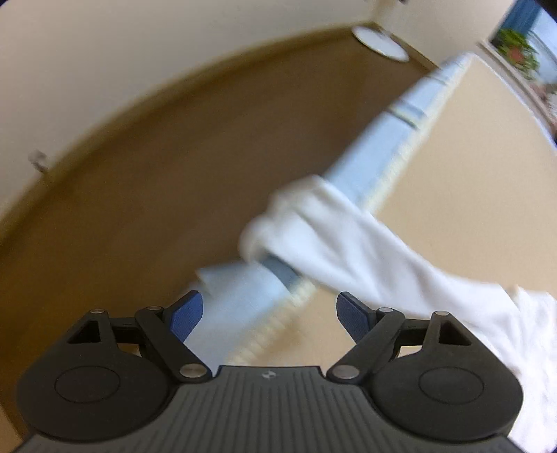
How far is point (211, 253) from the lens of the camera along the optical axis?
800mm

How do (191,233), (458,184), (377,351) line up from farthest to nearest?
(191,233)
(458,184)
(377,351)

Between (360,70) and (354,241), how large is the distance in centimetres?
146.3

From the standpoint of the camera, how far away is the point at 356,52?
1.338 metres

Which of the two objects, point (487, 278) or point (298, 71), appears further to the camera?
point (298, 71)

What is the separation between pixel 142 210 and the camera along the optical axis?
2.681ft

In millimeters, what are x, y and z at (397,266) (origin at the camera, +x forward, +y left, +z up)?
(211, -108, -29)

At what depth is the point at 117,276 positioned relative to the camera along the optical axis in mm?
729

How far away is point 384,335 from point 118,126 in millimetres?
1145

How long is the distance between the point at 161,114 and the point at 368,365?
1152 millimetres

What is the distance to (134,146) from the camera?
896 mm

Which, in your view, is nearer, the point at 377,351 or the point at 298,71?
the point at 377,351

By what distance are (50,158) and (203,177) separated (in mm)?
633

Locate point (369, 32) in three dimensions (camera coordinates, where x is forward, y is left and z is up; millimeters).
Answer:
(1421, -711, 1460)

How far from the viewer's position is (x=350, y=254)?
0.706ft

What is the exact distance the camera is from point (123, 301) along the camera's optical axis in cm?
70.4

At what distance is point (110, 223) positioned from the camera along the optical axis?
0.785 metres

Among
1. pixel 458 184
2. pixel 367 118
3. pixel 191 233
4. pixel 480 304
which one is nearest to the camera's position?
pixel 480 304

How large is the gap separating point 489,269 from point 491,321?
0.194ft

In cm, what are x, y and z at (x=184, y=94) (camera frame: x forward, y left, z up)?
(101.2, 38.6, 60.8)

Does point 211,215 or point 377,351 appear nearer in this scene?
point 377,351

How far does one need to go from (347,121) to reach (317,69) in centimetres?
40.1

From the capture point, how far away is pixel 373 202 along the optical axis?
0.810ft
